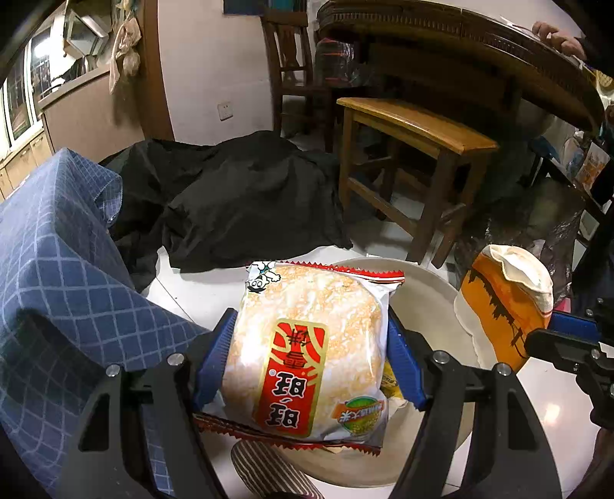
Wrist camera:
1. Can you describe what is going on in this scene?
A gripper is holding a shiny snack packet above a round, pale container on the floor. Another gripper on the right has hold of a second packet. Around them are draped cloths, a wooden stool and a dark wooden table.
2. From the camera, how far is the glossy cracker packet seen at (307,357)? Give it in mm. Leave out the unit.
90
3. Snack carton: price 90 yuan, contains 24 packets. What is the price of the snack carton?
90 yuan
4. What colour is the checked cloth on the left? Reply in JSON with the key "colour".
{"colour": "blue"}
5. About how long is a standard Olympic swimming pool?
A standard Olympic swimming pool is 50 metres long.
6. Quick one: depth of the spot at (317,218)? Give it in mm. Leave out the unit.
736
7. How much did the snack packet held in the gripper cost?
The photo doesn't show what the packet cost, so I can't tell.
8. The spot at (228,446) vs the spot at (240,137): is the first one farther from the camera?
no
